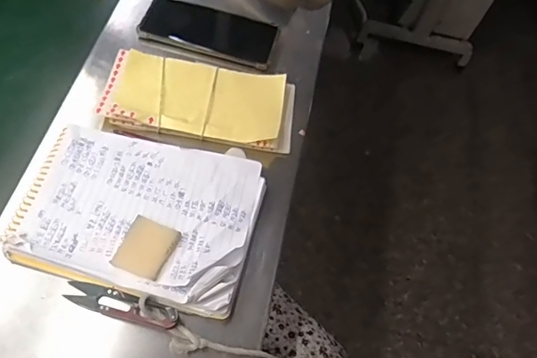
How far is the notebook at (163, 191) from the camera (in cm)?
42.1
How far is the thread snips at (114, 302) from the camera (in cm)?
38.1
